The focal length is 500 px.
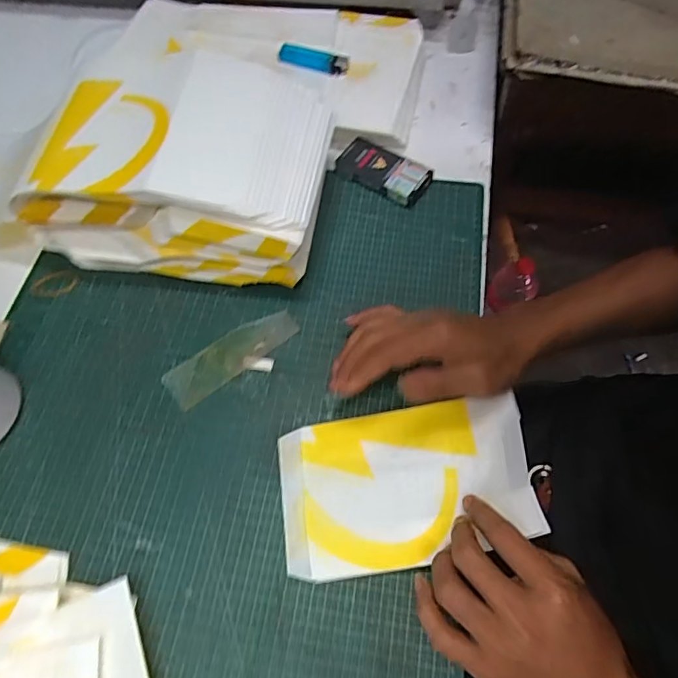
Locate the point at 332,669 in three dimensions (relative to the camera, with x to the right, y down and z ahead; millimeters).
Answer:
(-4, 223, 350)

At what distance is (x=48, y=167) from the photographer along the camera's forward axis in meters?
0.418

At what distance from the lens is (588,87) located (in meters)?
0.481

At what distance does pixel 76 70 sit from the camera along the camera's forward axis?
2.680ft

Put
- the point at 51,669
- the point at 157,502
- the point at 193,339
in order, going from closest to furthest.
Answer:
1. the point at 51,669
2. the point at 157,502
3. the point at 193,339

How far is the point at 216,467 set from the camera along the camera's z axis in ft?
1.349

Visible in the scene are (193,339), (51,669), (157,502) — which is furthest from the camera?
(193,339)

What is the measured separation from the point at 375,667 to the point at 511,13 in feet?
2.048

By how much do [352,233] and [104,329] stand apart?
25.8 cm

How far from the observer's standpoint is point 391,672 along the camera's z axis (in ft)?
1.141

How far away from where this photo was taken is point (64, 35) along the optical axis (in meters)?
0.768

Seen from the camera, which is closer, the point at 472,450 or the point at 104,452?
the point at 472,450

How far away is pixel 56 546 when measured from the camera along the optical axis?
0.399 m

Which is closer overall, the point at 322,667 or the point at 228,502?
the point at 322,667

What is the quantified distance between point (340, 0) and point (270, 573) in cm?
64.9

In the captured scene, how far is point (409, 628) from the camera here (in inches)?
14.10

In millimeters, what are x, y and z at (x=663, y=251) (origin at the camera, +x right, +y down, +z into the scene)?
(262, -72, 396)

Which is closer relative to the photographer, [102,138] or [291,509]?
[291,509]

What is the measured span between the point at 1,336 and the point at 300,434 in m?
0.304

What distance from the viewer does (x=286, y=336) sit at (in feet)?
1.512

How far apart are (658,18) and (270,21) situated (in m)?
0.438

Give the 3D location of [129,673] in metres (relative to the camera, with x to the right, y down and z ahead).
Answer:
(-0.137, 0.219, 0.342)

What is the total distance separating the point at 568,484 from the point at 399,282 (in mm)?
241
